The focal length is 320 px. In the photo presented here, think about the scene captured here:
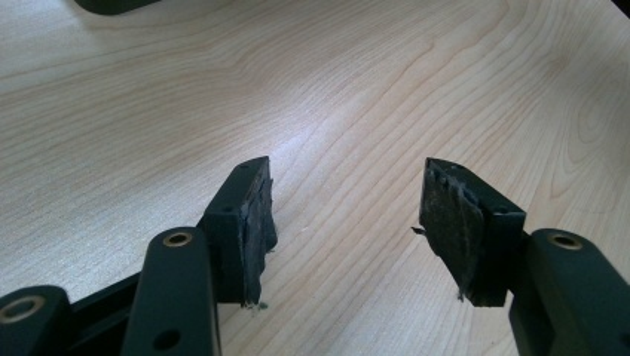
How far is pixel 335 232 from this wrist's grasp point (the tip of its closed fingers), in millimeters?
41

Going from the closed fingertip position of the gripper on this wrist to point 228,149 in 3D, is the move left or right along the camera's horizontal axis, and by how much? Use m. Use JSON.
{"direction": "left", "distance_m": 0.048}

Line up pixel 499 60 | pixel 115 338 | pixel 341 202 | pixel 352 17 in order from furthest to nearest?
pixel 499 60 > pixel 352 17 > pixel 341 202 > pixel 115 338

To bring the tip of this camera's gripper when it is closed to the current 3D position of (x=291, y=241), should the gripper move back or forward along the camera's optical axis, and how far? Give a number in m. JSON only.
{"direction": "forward", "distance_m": 0.025}

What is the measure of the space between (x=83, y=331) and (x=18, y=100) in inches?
4.26

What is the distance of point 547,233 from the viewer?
0.226 feet

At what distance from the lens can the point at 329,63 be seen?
184 millimetres

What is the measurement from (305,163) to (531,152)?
167 mm

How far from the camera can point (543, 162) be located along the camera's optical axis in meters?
0.22

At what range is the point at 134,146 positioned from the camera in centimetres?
12.9

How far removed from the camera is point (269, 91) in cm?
16.2

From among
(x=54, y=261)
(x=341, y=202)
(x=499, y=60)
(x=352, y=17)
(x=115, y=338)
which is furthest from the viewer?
(x=499, y=60)

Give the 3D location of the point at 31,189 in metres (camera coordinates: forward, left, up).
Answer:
(0.111, 0.099, -0.004)

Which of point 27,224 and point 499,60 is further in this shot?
point 499,60

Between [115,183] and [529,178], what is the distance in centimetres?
23.2

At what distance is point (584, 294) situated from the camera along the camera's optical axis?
54 mm

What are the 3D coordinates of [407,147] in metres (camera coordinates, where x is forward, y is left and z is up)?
(0.181, -0.052, 0.017)

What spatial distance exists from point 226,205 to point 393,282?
0.10 meters

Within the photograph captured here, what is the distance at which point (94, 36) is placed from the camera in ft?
0.46

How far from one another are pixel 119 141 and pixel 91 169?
0.01 metres

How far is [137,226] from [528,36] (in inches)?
13.15

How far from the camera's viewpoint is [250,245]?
79 mm

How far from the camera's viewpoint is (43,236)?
0.11 metres

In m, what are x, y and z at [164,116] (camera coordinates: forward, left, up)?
(0.138, 0.065, 0.027)

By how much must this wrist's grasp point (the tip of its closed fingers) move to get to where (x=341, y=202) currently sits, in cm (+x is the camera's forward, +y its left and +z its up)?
(4.1, -0.2, -1.0)

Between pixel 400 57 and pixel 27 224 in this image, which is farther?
pixel 400 57

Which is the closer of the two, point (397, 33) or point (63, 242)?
point (63, 242)
